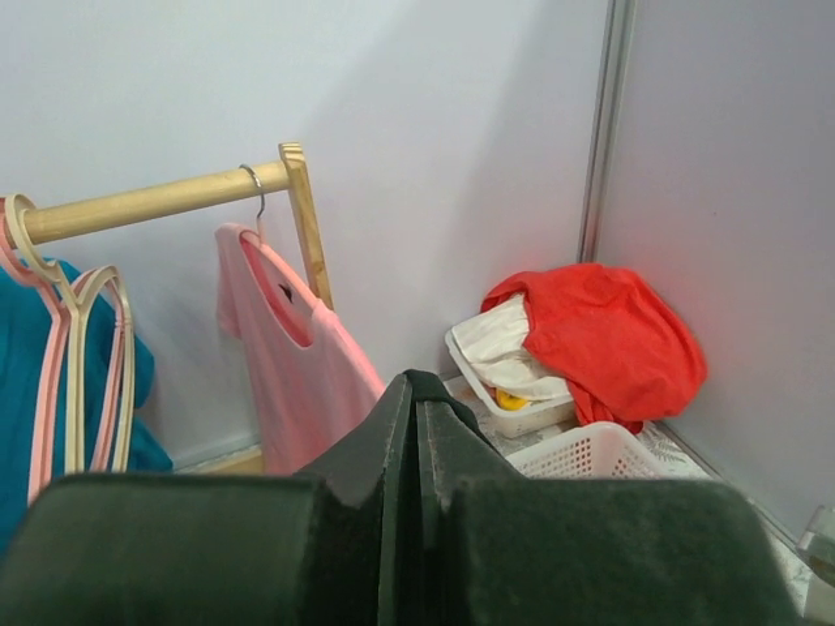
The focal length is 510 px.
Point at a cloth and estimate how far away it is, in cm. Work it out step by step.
Position in the image: (604, 331)
Opposite edges: (544, 272), (669, 415)
Apparent size = √((669 − 544)² + (415 − 272)²) = 190 px
Actual size ≈ 33.0 cm
Distance from the camera = focal length × actual size / apparent size = 510 × 33.0 / 190 = 88.6 cm
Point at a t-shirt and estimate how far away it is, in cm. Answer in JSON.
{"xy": [24, 316], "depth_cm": 50.6}
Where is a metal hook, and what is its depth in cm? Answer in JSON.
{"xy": [248, 170], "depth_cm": 47.3}
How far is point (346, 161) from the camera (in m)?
0.757
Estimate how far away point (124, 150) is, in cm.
63.6
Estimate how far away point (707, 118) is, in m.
0.720
